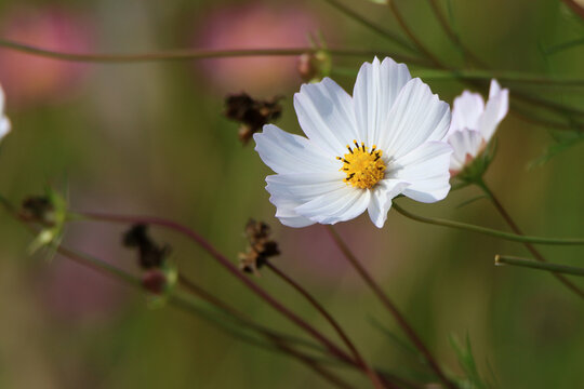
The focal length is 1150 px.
Before I do anything, I need to know how wide the dried brown bract at column 251, row 113 is.
Answer: Best guess: 18 millimeters.
